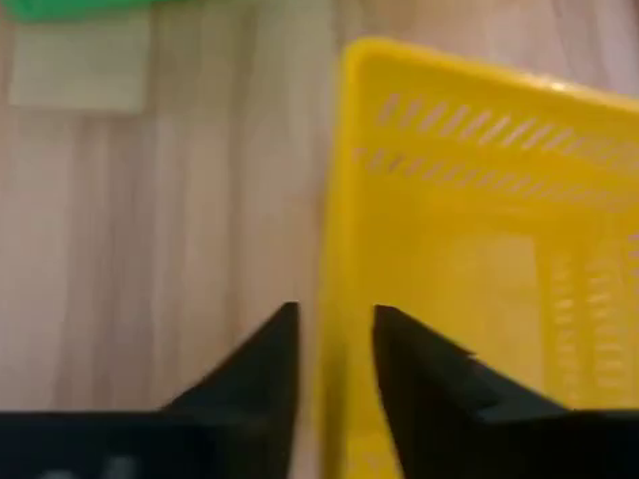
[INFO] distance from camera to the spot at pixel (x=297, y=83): 171 mm
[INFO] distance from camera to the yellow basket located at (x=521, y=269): 173 mm
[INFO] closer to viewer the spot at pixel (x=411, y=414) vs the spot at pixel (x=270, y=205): The spot at pixel (x=411, y=414)
